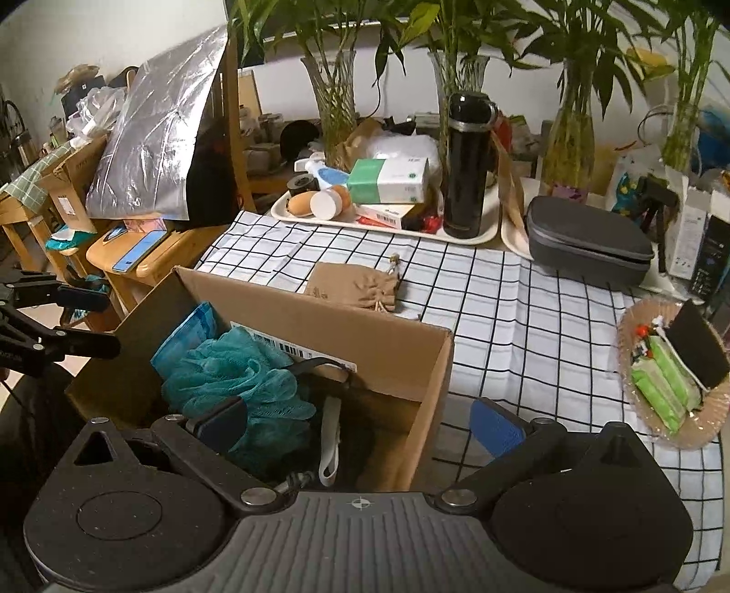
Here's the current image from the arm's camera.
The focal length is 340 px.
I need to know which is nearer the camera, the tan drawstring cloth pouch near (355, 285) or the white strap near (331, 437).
When the tan drawstring cloth pouch near (355, 285) and the white strap near (331, 437) are compared by distance to the camera, the closer is the white strap.

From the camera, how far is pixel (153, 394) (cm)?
Looking through the camera, pixel (153, 394) is about 27.9 cm away.

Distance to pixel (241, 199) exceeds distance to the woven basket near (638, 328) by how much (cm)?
Along the viewing axis, pixel (241, 199) lies beyond the woven basket near (638, 328) by 50.7 cm.

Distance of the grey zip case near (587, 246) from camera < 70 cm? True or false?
True.

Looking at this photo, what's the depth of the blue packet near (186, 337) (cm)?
From the viewpoint of this photo, the blue packet near (186, 337) is 27.7 cm away.

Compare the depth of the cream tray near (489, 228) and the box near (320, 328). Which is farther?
Of the pair the cream tray near (489, 228) and the box near (320, 328), the one farther out is the cream tray.

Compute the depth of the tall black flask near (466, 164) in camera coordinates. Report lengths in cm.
The tall black flask near (466, 164) has a depth from the camera of 45.1 cm.

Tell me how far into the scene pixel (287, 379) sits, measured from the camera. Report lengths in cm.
Measured from the camera, pixel (287, 379) is 23.8 cm away.

